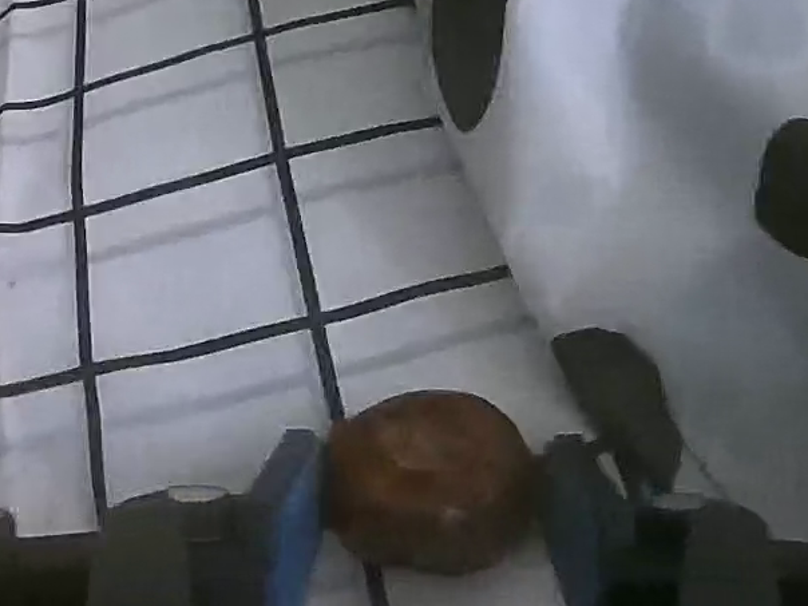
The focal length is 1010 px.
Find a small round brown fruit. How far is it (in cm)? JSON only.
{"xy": [428, 476], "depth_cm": 13.5}
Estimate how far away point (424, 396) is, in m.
0.147
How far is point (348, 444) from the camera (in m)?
0.141
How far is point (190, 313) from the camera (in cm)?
19.6
